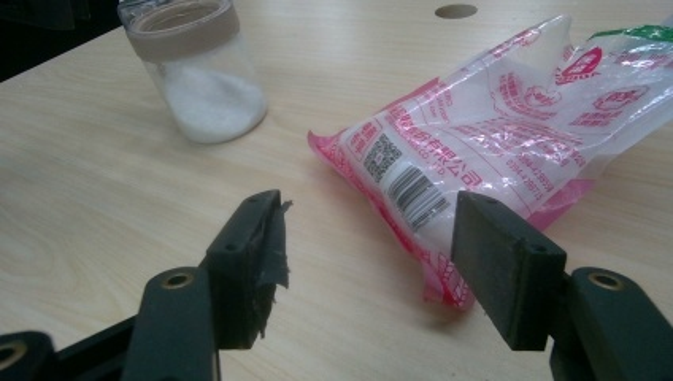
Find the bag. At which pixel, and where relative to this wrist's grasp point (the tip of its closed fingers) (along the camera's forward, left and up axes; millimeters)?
(491,135), offset (52, -66, 33)

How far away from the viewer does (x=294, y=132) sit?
11.28 inches

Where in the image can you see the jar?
(202, 78)

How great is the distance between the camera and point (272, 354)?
16.1cm

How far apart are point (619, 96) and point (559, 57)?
5.4cm

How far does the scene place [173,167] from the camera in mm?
281

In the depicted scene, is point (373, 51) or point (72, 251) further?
point (373, 51)

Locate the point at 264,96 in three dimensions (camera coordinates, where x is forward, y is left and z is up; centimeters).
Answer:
(30.9, 6.4, 8.5)

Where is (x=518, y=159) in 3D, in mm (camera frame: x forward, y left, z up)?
(151, -80, 14)

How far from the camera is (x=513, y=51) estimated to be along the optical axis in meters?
0.20

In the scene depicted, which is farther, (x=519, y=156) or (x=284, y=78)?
(x=284, y=78)

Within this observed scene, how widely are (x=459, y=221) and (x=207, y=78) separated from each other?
0.22 m

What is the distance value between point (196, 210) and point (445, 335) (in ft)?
0.58

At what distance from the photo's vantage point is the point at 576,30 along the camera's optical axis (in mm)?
331

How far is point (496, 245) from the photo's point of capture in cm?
8.0

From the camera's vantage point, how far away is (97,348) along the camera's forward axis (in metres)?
0.06

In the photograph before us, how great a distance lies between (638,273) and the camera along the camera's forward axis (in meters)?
0.16

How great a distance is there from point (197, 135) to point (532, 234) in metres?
0.27
